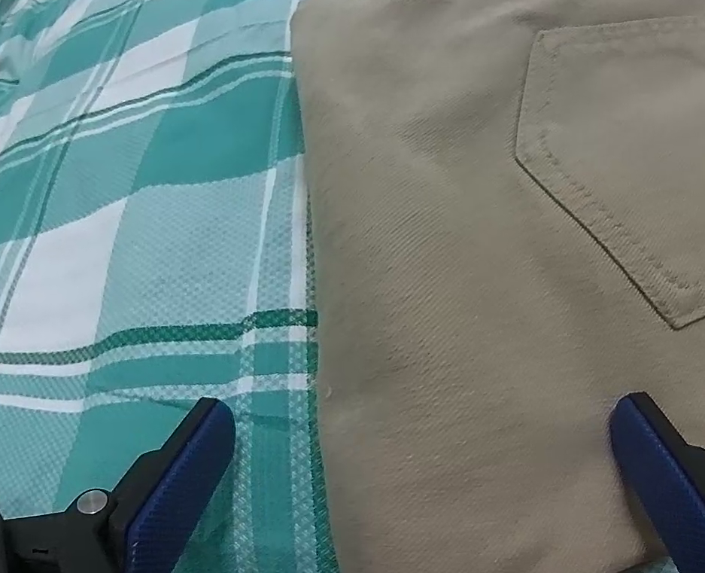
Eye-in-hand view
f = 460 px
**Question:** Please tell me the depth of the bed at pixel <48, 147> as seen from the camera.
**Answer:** about 258 mm

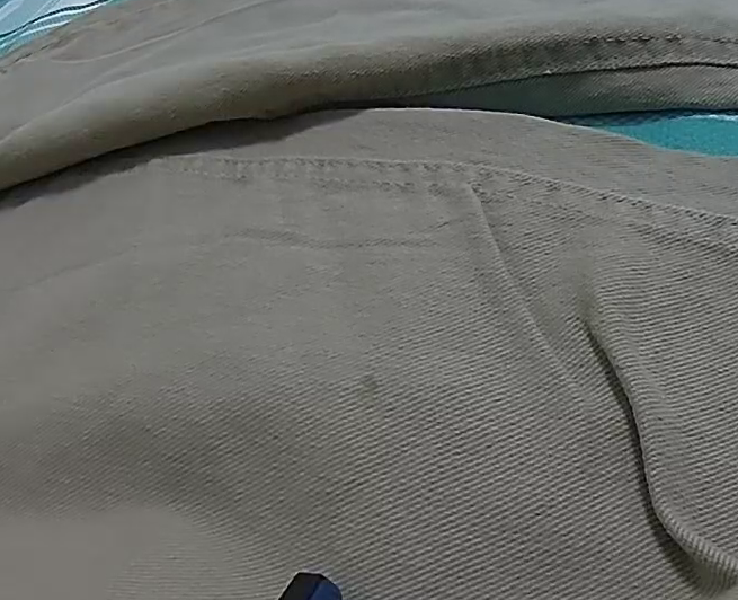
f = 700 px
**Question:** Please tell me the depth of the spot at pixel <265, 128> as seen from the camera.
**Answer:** about 212 mm

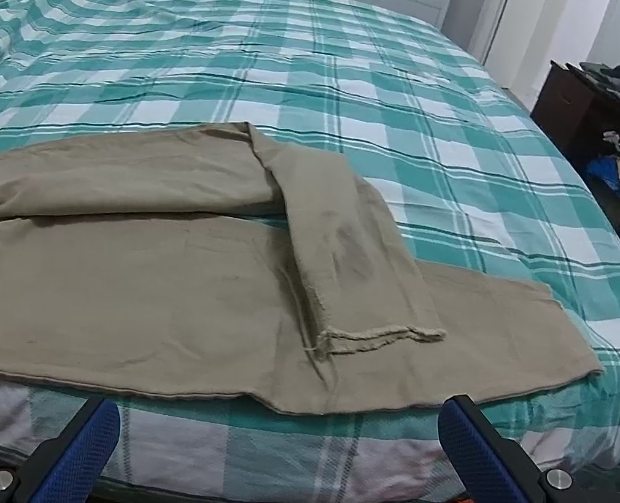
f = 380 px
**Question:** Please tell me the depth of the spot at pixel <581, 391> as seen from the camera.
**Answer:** about 297 mm

